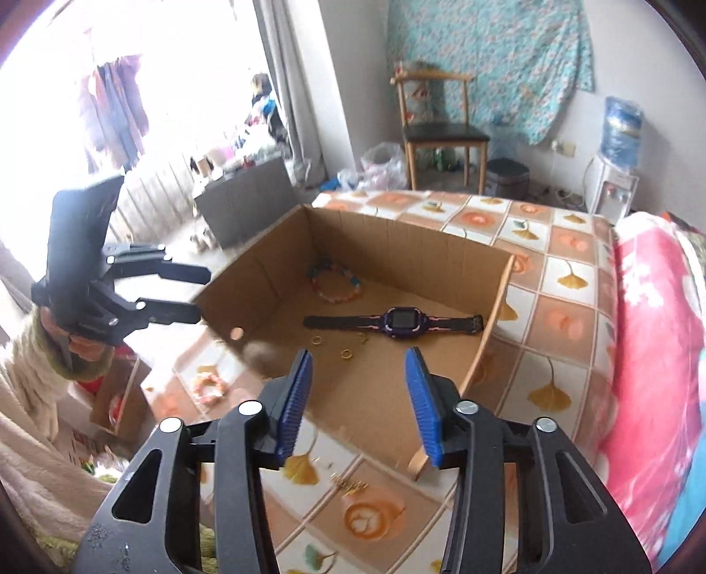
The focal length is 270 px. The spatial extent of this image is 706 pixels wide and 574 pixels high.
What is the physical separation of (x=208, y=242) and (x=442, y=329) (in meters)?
1.637

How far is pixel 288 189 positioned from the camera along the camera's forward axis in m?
1.430

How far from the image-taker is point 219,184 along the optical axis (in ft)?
3.938

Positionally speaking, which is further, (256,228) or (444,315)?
(256,228)

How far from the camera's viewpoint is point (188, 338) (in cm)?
38.4

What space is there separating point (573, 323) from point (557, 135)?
61.03 inches

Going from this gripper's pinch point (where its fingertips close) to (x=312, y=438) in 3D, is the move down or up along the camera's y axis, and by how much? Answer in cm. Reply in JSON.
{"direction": "down", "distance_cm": 12.1}

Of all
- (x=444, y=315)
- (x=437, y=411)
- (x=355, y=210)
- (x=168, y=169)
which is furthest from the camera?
(x=168, y=169)

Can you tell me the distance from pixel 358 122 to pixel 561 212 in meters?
1.405

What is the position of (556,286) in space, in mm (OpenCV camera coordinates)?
(282, -6, 319)

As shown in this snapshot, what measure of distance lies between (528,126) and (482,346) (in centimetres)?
168.4

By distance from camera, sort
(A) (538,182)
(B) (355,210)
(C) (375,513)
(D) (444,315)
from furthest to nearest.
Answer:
(A) (538,182) → (B) (355,210) → (D) (444,315) → (C) (375,513)

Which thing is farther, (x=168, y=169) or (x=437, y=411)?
(x=168, y=169)

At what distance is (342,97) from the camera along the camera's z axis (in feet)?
4.158

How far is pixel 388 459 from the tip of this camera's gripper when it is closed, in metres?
0.162

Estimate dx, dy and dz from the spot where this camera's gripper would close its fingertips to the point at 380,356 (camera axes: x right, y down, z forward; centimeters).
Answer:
(2.1, 4.1, 18.0)

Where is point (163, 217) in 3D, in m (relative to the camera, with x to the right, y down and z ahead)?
(-1.759, -0.650, 1.869)

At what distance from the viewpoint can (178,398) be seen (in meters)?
0.306

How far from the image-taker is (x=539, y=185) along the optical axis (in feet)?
4.471

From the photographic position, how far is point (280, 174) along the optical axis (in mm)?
1342

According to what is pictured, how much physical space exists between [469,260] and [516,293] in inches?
4.80

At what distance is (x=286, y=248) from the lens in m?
0.376

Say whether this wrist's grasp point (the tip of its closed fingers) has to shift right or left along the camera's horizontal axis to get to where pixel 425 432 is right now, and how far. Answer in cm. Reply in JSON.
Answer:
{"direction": "right", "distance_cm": 1.9}

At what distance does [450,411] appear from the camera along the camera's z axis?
0.076 meters

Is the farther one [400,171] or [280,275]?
[400,171]

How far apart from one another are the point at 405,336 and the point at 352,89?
1587 mm

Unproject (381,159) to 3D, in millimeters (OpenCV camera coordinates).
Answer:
(130, -823, 1568)
